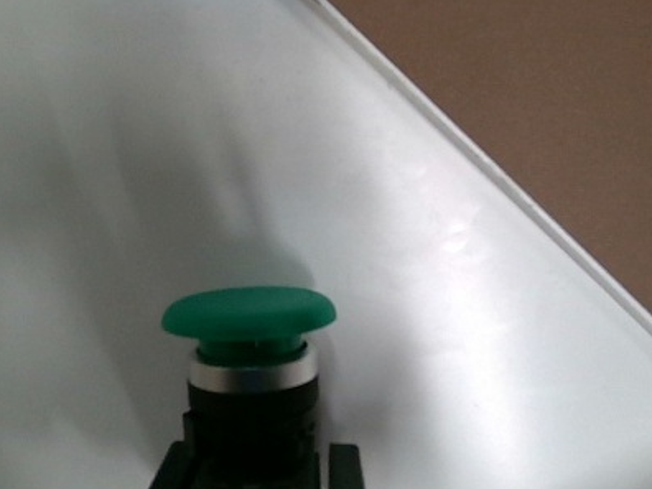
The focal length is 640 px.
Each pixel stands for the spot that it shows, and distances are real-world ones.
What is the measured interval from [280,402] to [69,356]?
69 mm

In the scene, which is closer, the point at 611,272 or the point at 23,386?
the point at 23,386

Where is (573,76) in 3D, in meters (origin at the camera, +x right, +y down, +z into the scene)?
(0.089, -0.060, 0.230)

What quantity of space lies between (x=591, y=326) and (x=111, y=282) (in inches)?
5.19

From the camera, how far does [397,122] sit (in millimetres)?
169

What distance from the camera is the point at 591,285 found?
17.6 cm

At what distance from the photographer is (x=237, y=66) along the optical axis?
165 mm

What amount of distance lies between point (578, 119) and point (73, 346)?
0.186m

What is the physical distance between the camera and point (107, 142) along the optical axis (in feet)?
0.539

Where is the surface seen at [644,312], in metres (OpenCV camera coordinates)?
(0.118, 0.025, 0.237)

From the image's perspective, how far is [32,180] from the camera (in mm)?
164

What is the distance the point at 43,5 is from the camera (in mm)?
158

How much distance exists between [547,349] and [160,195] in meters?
0.113

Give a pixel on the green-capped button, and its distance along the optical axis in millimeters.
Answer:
[252, 325], 141 millimeters

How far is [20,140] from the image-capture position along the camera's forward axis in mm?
162

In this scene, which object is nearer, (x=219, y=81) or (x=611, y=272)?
(x=219, y=81)

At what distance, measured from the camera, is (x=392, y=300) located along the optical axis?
0.173 metres
